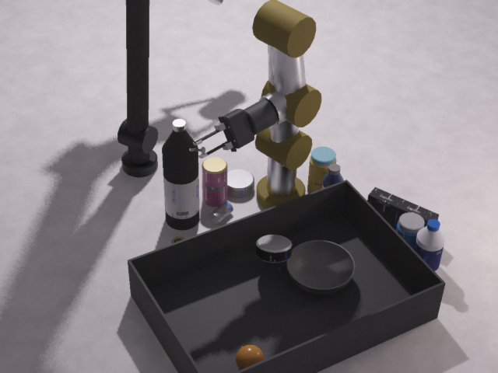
In this image, the depth of the can at (214, 181) is roughly 2.39 metres.
A ruler laid along the bottle at (430, 244) would read about 0.11 metres.
The bottle at (430, 244) has a depth from the camera of 2.22 metres.
